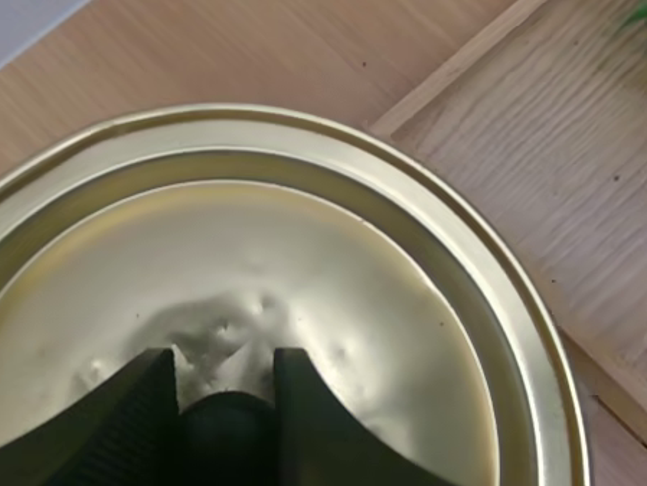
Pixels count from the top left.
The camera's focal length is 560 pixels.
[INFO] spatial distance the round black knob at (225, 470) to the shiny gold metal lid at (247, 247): 2.2 inches
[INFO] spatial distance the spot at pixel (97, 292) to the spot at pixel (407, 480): 4.0 inches
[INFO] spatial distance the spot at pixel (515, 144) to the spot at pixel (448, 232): 4.3 inches
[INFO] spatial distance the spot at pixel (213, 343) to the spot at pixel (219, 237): 1.1 inches
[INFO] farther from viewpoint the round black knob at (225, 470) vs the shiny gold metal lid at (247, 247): the shiny gold metal lid
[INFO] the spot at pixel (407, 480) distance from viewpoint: 2.6 inches
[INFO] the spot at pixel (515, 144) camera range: 9.2 inches
